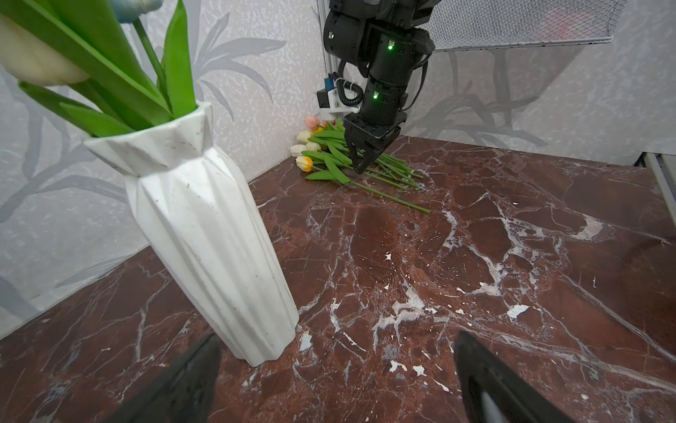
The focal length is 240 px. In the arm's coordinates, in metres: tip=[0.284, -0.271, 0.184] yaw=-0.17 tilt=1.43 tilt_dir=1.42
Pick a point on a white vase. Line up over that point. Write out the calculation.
White vase: pixel (188, 194)
Spot straight below the gripper: below the picture
Error right in the picture ≈ -0.087 m
Error up in the picture ≈ 0.078 m
Picture right, in the arm's axes = (cos(yaw), sin(yaw)) = (cos(-0.17), sin(-0.17)) = (0.986, -0.169)
Picture up, in the arm's axes = (-sin(yaw), cos(yaw)) = (0.169, 0.986)
Move = error right * picture right + error up * picture up = -0.087 * (0.986, -0.169) + 0.078 * (0.169, 0.986) = (-0.073, 0.092) m
Target = tip + move = (0.284, -0.271) + (-0.073, 0.092) = (0.211, -0.179) m
Distance to move = sqrt((-0.073)^2 + 0.092^2) = 0.117 m
Already lined up (within 0.02 m)? 0.117 >= 0.02, so no
